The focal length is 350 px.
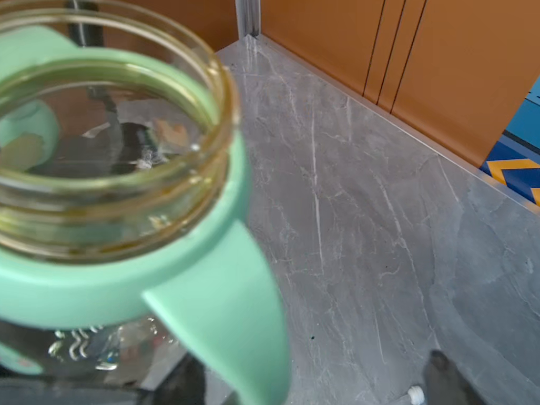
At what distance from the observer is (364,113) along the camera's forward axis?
2.251ft

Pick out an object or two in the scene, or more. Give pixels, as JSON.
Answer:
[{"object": "fit", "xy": [89, 286]}]

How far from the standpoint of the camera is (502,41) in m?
0.482

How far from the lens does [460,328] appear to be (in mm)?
463

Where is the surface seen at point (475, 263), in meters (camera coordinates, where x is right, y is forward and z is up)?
(0.313, 0.512, -0.085)

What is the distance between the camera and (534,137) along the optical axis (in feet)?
1.735

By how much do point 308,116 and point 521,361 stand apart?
1.624 ft

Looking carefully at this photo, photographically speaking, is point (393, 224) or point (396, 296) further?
point (393, 224)

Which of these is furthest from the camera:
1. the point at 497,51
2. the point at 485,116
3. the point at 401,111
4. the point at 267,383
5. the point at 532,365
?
the point at 401,111

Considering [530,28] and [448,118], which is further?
[448,118]

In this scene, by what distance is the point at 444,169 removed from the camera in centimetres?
60.8

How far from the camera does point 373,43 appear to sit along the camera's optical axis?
0.653m

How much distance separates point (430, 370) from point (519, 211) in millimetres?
602

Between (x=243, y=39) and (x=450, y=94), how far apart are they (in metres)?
0.487

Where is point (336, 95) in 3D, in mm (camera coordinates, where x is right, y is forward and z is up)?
(141, 715, 210)

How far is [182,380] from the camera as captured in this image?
0.092 meters

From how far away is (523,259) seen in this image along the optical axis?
0.512m

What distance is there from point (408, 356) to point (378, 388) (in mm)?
54
